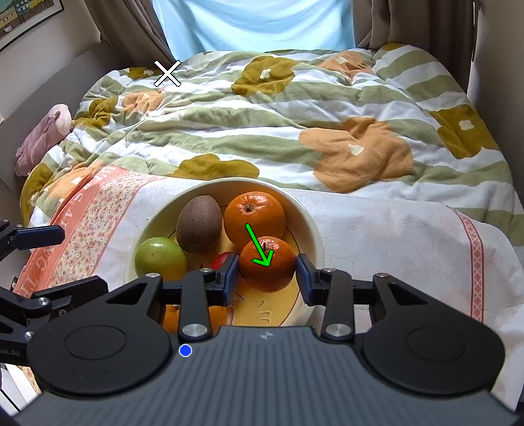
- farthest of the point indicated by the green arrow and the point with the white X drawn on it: point with the white X drawn on it
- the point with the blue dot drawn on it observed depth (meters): 0.048
